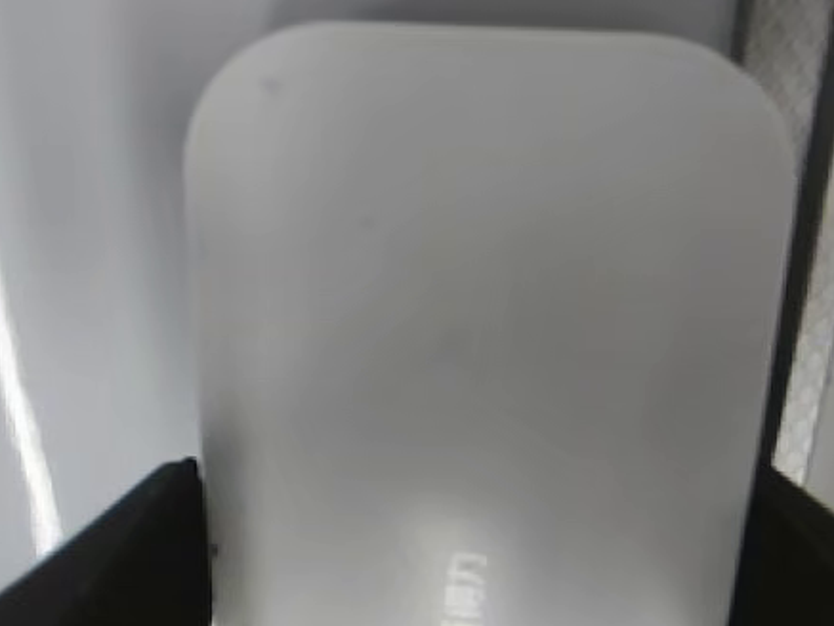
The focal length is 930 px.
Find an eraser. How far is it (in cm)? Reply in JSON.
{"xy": [476, 342], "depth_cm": 9.4}
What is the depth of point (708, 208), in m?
0.092
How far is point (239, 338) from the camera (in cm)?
9.5
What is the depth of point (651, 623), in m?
0.107
